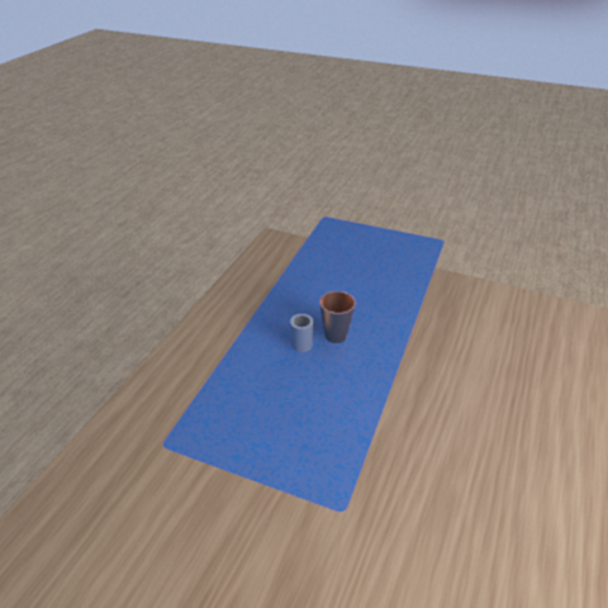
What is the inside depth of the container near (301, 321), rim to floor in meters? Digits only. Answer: 0.050
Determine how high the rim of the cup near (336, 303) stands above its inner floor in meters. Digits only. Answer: 0.067
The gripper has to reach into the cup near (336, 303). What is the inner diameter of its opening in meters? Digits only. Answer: 0.053
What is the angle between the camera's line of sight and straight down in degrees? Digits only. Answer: 50
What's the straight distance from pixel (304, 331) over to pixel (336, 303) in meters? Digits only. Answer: 0.082
